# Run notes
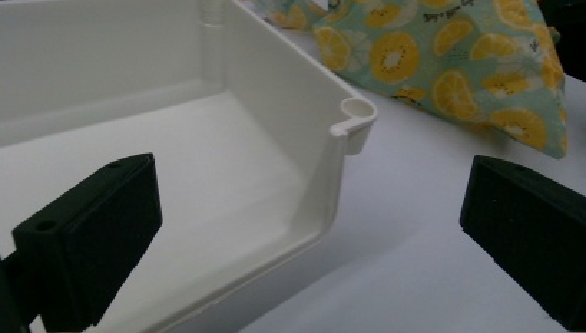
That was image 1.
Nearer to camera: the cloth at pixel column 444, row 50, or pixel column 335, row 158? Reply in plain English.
pixel column 335, row 158
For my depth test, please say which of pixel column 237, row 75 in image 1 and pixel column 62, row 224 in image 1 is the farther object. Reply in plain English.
Pixel column 237, row 75 in image 1.
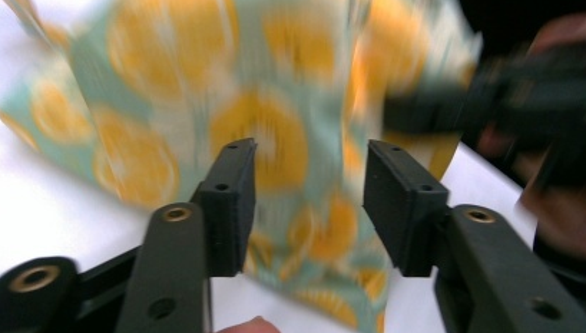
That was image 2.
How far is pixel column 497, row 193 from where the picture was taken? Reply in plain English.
Roughly 32.2 cm from the viewpoint.
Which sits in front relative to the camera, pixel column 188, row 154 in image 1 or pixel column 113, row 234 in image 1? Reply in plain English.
Should be pixel column 113, row 234 in image 1.
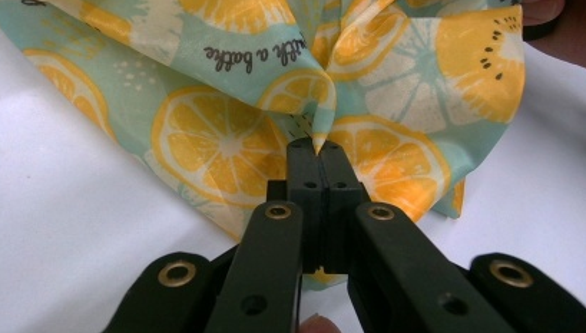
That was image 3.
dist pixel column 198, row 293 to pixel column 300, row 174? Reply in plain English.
Straight line: 4.4 cm.
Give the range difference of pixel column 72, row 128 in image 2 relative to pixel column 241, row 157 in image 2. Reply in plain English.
Approximately 7.9 cm.
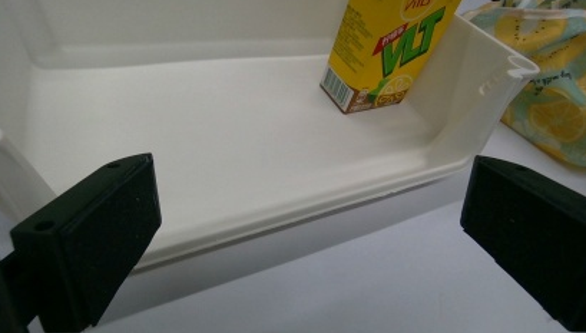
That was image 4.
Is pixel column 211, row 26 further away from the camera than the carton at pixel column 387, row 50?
yes
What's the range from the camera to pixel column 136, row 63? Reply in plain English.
24.4 cm.
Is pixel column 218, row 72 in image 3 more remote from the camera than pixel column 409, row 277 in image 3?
yes
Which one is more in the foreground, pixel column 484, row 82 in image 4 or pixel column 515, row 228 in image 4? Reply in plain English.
Pixel column 515, row 228 in image 4 is the nearer one.
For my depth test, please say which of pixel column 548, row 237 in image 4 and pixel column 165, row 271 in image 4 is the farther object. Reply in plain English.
My answer is pixel column 165, row 271 in image 4.
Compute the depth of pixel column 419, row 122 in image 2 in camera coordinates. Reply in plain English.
12.9 cm from the camera.
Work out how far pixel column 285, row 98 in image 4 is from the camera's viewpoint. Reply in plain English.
It's roughly 25.5 cm from the lens.
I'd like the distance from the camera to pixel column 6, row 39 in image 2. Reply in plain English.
Depth: 21.2 cm.
